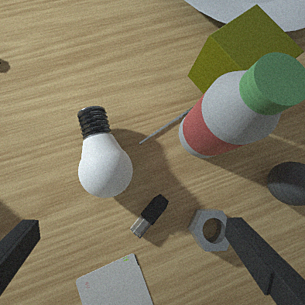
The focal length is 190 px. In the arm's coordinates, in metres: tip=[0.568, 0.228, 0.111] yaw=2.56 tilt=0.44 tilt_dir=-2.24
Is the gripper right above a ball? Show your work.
Ball: pixel (294, 183)
Going straight down, the gripper lands at: (130, 207)
Error right in the picture ≈ 0.135 m
Error up in the picture ≈ 0.020 m
Picture right, in the arm's axes = (cos(yaw), sin(yaw)) = (cos(2.56), sin(2.56)) = (-0.836, 0.549)
Picture up, in the arm's axes = (-sin(yaw), cos(yaw)) = (-0.549, -0.836)
Move = error right × picture right + error up × picture up = 0.135 × (-0.836, 0.549) + 0.020 × (-0.549, -0.836) = (-0.124, 0.057) m
Goal = tip + move = (0.568, 0.228) + (-0.124, 0.057) = (0.444, 0.285) m
Length of the move = √((-0.124)² + 0.057²) = 0.136 m
Lined up (within 0.02 m)? 0.136 ≥ 0.02, so no
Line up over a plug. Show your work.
Plug: pixel (149, 215)
Going straight down, the gripper lands at: (130, 207)
Error right in the picture ≈ 0.016 m
Error up in the picture ≈ -0.006 m
Picture right, in the arm's axes = (cos(yaw), sin(yaw)) = (cos(2.56), sin(2.56)) = (-0.836, 0.549)
Picture up, in the arm's axes = (-sin(yaw), cos(yaw)) = (-0.549, -0.836)
Move = error right × picture right + error up × picture up = 0.016 × (-0.836, 0.549) + (-0.006) × (-0.549, -0.836) = (-0.010, 0.014) m
Goal = tip + move = (0.568, 0.228) + (-0.010, 0.014) = (0.558, 0.242) m
Length of the move = √((-0.010)² + 0.014²) = 0.017 m
Lined up already (within 0.02 m)? 0.017 < 0.02, so yes
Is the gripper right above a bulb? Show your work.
Bulb: pixel (101, 156)
Going straight down, the gripper lands at: (130, 207)
Error right in the picture ≈ -0.022 m
Error up in the picture ≈ 0.041 m
Picture right, in the arm's axes = (cos(yaw), sin(yaw)) = (cos(2.56), sin(2.56)) = (-0.836, 0.549)
Picture up, in the arm's axes = (-sin(yaw), cos(yaw)) = (-0.549, -0.836)
Move = error right × picture right + error up × picture up = -0.022 × (-0.836, 0.549) + 0.041 × (-0.549, -0.836) = (-0.004, -0.046) m
Goal = tip + move = (0.568, 0.228) + (-0.004, -0.046) = (0.564, 0.182) m
Length of the move = √((-0.004)² + (-0.046)²) = 0.046 m
Lined up (within 0.02 m)? 0.046 ≥ 0.02, so no
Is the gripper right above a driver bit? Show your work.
Driver bit: pixel (165, 126)
Going straight down, the gripper lands at: (130, 207)
Error right in the picture ≈ 0.035 m
Error up in the picture ≈ 0.078 m
Picture right, in the arm's axes = (cos(yaw), sin(yaw)) = (cos(2.56), sin(2.56)) = (-0.836, 0.549)
Picture up, in the arm's axes = (-sin(yaw), cos(yaw)) = (-0.549, -0.836)
Move = error right × picture right + error up × picture up = 0.035 × (-0.836, 0.549) + 0.078 × (-0.549, -0.836) = (-0.072, -0.046) m
Goal = tip + move = (0.568, 0.228) + (-0.072, -0.046) = (0.496, 0.182) m
Length of the move = √((-0.072)² + (-0.046)²) = 0.085 m
Lined up (within 0.02 m)? 0.085 ≥ 0.02, so no
